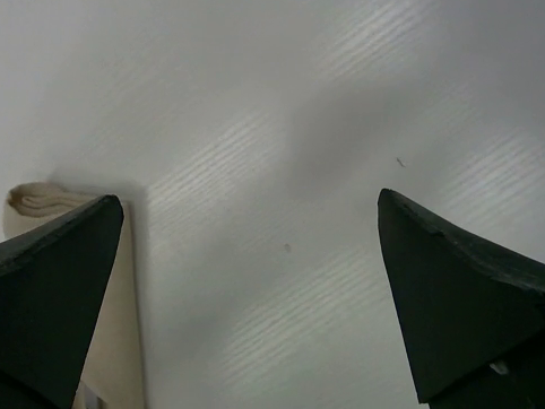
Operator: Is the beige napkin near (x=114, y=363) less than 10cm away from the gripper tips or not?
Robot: no
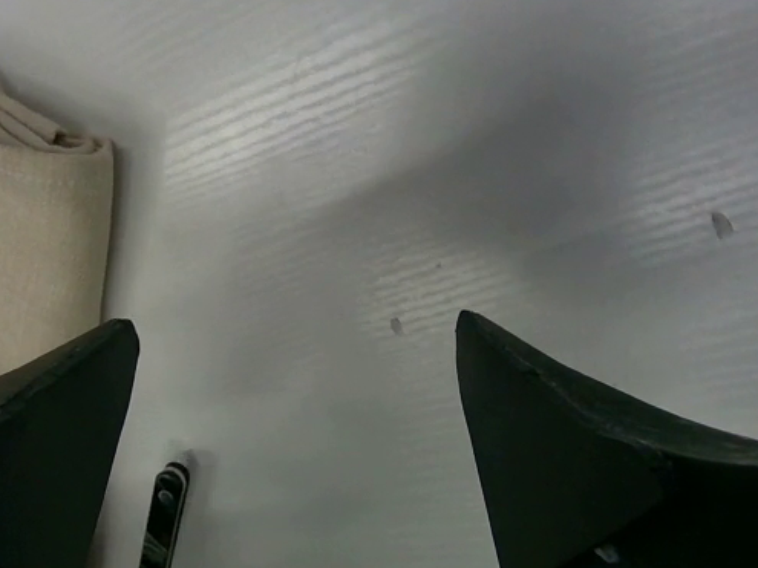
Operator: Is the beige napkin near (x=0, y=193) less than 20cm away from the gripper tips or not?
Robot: yes
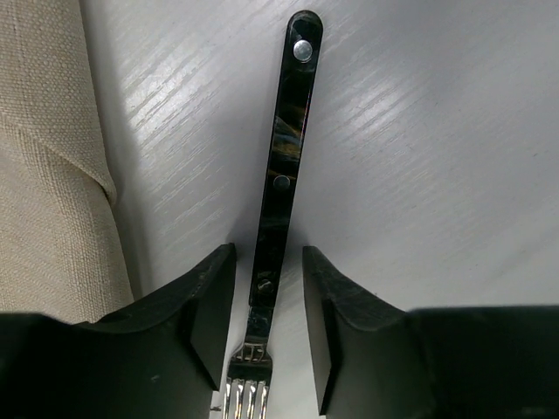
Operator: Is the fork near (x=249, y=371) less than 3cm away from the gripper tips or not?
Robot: no
